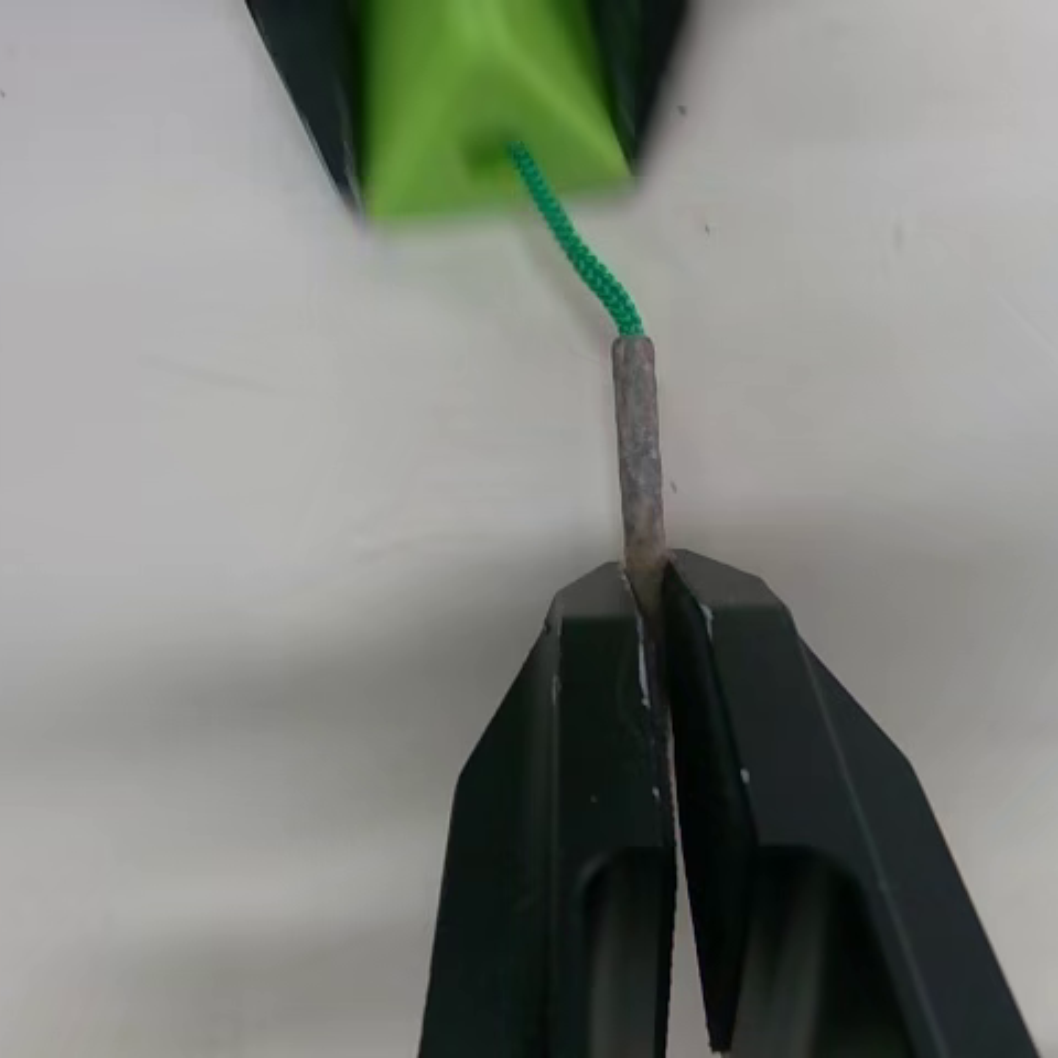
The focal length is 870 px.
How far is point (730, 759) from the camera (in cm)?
6.4
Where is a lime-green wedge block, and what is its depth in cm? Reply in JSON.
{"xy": [468, 76], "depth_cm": 9.3}
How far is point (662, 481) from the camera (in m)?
0.103
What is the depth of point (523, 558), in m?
0.102
